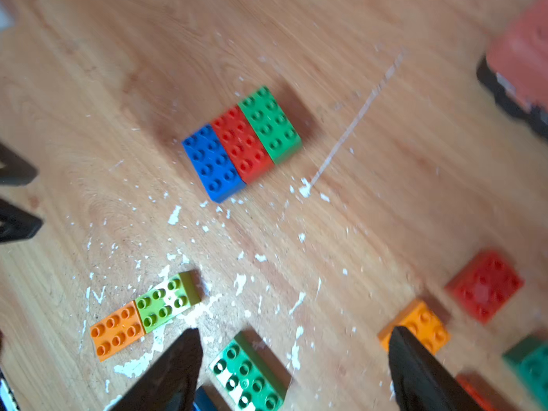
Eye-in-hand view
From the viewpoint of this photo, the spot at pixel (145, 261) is 11 inches away.
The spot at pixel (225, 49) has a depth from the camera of 12 inches.
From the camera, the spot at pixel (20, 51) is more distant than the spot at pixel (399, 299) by 6 inches.
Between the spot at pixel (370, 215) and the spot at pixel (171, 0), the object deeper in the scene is the spot at pixel (171, 0).
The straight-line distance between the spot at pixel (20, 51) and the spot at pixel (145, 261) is 13 inches.
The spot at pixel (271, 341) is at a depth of 10 inches.
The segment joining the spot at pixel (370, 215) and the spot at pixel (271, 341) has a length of 6 inches.
